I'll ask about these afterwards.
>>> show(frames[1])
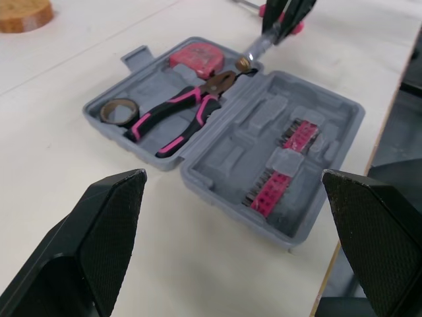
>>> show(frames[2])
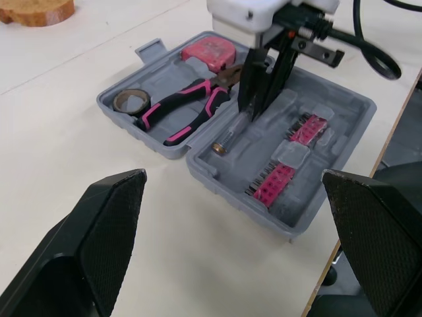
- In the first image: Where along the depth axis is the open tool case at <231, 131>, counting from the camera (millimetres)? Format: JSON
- {"value_mm": 272}
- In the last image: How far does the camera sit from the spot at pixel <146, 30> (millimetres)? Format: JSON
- {"value_mm": 401}
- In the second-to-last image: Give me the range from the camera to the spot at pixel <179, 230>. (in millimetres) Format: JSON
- {"value_mm": 212}
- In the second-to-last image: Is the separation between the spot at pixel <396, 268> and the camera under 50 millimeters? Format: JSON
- {"value": false}
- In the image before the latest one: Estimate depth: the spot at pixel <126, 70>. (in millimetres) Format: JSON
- {"value_mm": 340}
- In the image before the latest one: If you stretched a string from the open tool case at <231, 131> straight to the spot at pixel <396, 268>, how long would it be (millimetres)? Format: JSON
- {"value_mm": 217}
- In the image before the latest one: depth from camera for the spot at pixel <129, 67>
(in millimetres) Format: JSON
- {"value_mm": 310}
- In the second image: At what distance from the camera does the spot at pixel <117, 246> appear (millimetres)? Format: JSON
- {"value_mm": 73}
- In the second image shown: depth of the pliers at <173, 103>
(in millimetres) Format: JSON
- {"value_mm": 285}
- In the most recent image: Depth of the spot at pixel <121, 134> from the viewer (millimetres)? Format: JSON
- {"value_mm": 269}
